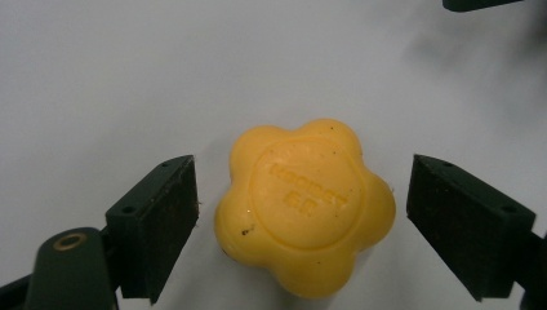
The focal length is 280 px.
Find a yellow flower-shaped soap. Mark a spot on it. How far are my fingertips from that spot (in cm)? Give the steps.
Where the fingertips would meet: pixel (297, 173), depth ≈ 11.4 cm
Yellow flower-shaped soap: pixel (306, 208), depth ≈ 9.2 cm
Forward = object depth - fingertip depth = 9.2 - 11.4 = -2.2 cm
Right of the fingertips ≈ 0.1 cm
Down from the fingertips ≈ 1.0 cm
Distance = √(forward² + right² + down²) = √((-2.2)² + 0.1² + 1.0²) = 2.4 cm
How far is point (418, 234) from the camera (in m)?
0.125
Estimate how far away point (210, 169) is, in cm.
13.2
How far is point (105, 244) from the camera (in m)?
0.063
